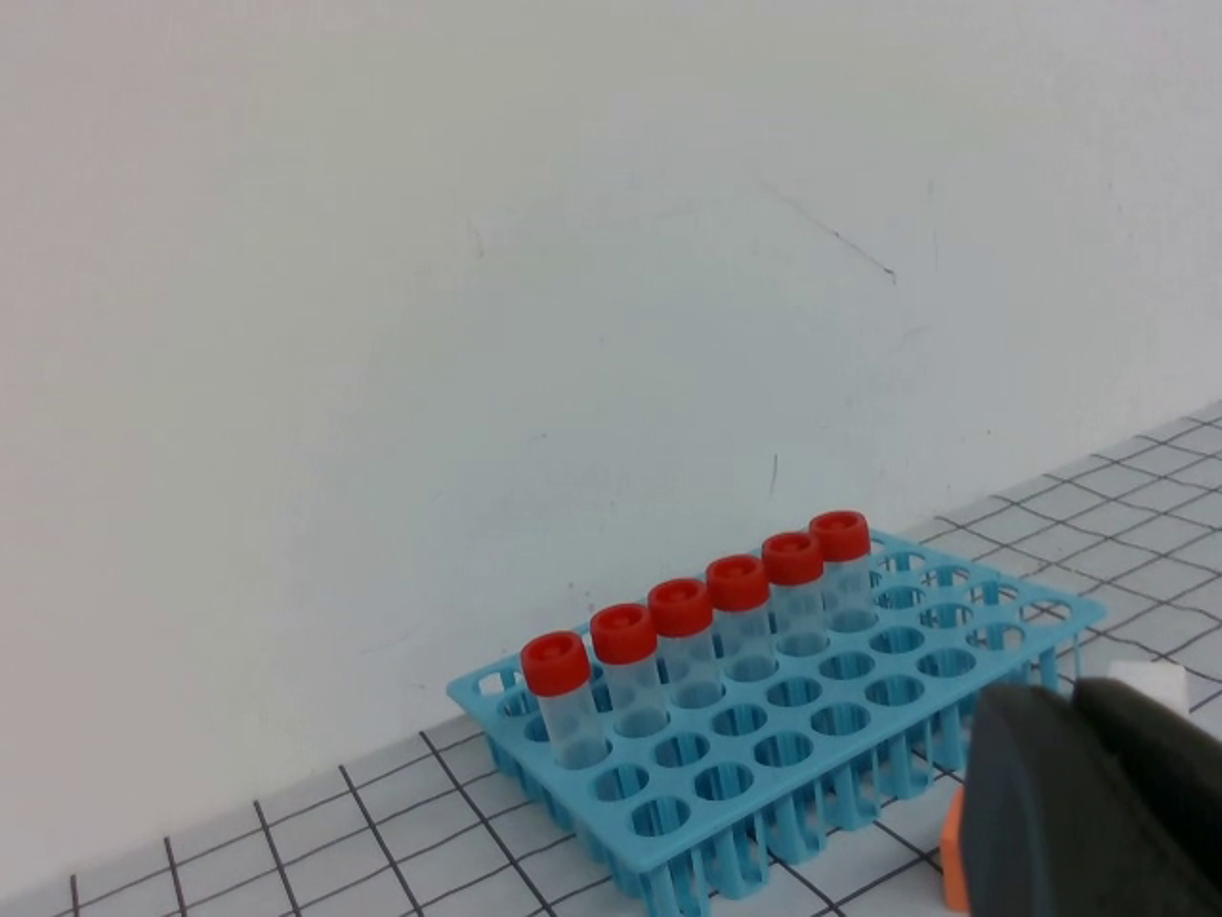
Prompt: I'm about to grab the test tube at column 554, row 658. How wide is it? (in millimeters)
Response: Roughly 23 millimeters.

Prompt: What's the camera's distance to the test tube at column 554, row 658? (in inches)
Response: Roughly 20.2 inches.

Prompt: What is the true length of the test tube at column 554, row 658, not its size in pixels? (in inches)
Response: Roughly 2.5 inches.

